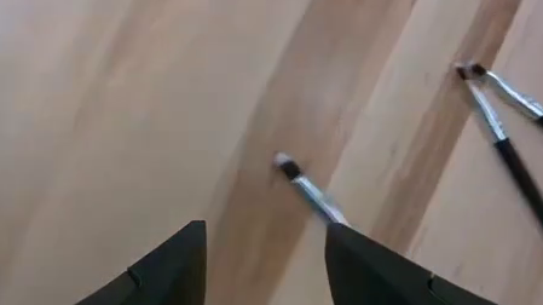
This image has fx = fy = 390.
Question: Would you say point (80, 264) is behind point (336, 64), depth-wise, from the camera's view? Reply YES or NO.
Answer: NO

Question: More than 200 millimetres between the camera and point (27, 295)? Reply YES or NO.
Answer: NO

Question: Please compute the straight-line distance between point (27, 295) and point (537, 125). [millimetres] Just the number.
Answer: 238

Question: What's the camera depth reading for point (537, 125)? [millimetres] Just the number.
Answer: 191

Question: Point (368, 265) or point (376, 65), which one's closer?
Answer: point (368, 265)

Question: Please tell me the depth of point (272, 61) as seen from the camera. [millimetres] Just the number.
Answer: 180

